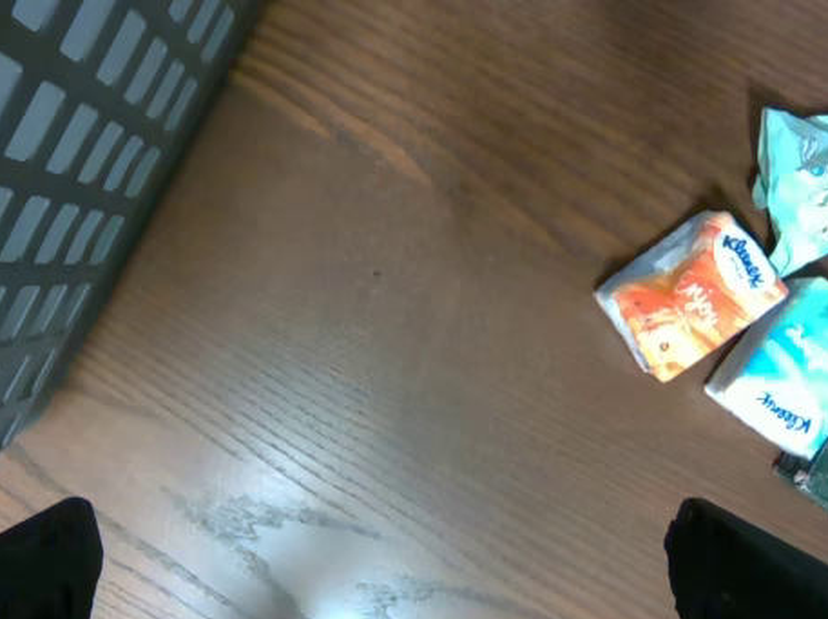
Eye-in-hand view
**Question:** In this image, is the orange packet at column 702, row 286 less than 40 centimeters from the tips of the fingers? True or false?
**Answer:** True

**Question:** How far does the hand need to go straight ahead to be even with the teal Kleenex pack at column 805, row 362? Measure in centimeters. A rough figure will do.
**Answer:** 17 centimeters from the fingertips.

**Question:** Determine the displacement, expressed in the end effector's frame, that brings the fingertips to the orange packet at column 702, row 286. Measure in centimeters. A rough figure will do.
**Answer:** The fingertips will meet the orange packet at column 702, row 286 after a gripper-frame move of 15 centimeters right, 3 centimeters down and 18 centimeters forward.

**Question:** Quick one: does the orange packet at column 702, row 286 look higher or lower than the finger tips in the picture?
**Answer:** The orange packet at column 702, row 286 is higher in the picture.

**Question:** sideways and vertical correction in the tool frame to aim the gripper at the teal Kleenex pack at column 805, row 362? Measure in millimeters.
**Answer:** The gripper should go 201 millimeters right and 63 millimeters down.

